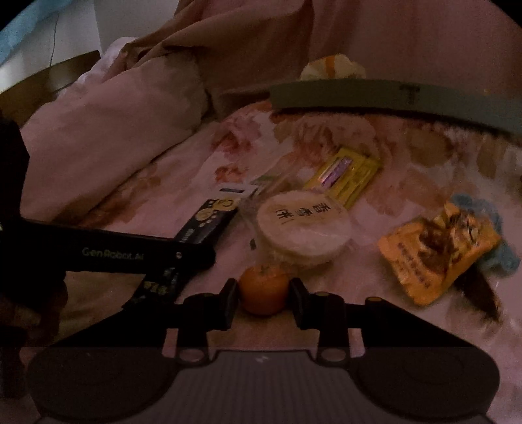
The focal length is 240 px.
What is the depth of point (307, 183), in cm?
24.1
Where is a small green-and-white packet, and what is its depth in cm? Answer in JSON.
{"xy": [266, 181], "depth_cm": 24.2}
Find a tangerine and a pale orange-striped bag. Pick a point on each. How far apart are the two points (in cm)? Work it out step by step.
Tangerine: pixel (263, 290), depth ≈ 13.0 cm
Pale orange-striped bag: pixel (332, 67), depth ≈ 23.5 cm
Offset in the image plane ≈ 24.2 cm
Depth offset = 23.5 - 13.0 = 10.5 cm
Straight-line distance = √(offset in the image plane² + depth offset²) = √(24.2² + 10.5²) = 26.4 cm
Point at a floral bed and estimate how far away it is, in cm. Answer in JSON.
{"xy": [202, 182], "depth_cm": 30.2}
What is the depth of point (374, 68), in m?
0.394
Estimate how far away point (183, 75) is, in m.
0.361
